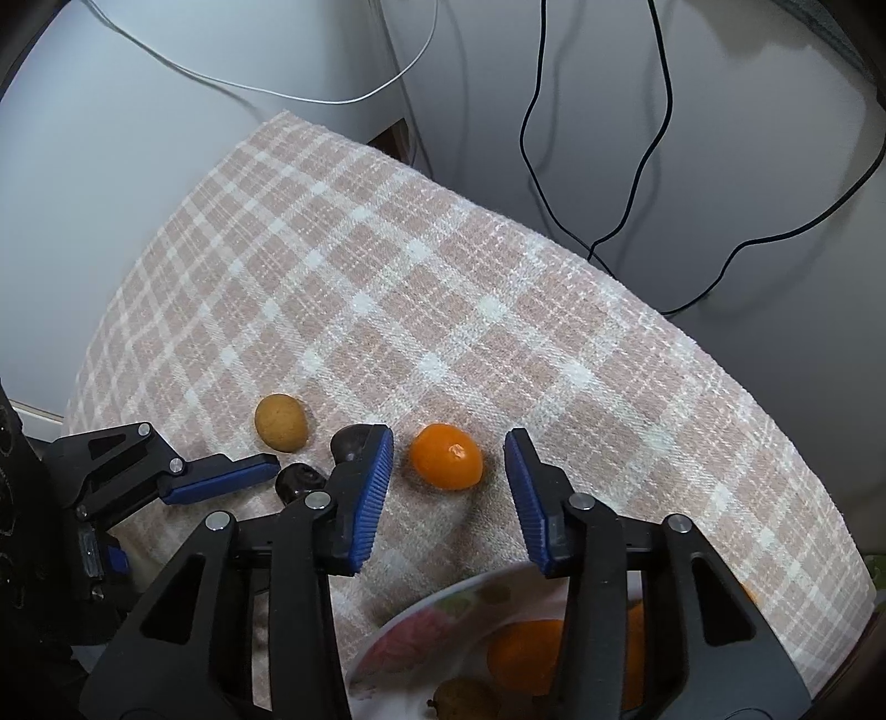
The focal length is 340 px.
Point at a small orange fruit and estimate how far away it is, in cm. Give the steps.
Pixel: (444, 456)
Endpoints: (410, 456), (482, 456)
Size in pixels = 482 - 410 = 72 px
Real size ≈ 2.7 cm
Depth = focal length * real size / size in pixels = 340 * 2.7 / 72 = 12.8 cm
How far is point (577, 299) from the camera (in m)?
0.15
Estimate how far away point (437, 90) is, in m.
0.33
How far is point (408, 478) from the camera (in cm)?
13.8
